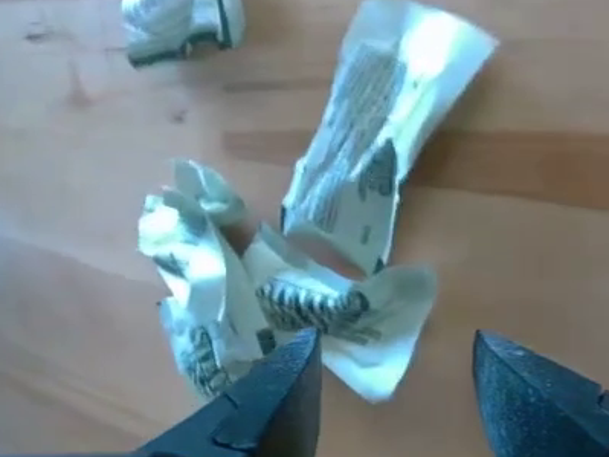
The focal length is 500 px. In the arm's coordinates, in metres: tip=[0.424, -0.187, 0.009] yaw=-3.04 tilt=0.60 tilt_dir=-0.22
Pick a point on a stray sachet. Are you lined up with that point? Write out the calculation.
Stray sachet: at (180, 17)
Where the gripper would land if lowered straight down: (416, 340)
Offset right in the image: about -0.063 m
Offset up in the image: about 0.077 m
Image right, in the arm's axes = (cos(yaw), sin(yaw)) = (cos(-3.04), sin(-3.04)) = (-0.995, -0.101)
Image up, in the arm's axes = (-sin(yaw), cos(yaw)) = (0.101, -0.995)
Move = offset right * image right + offset up * image up = -0.063 * (-0.995, -0.101) + 0.077 * (0.101, -0.995) = (0.070, -0.070) m
Target = tip + move = (0.424, -0.187) + (0.070, -0.070) = (0.494, -0.257) m
Length of the move = sqrt(0.070^2 + (-0.070)^2) = 0.099 m
Lined up (within 0.02 m)? 0.099 >= 0.02, so no
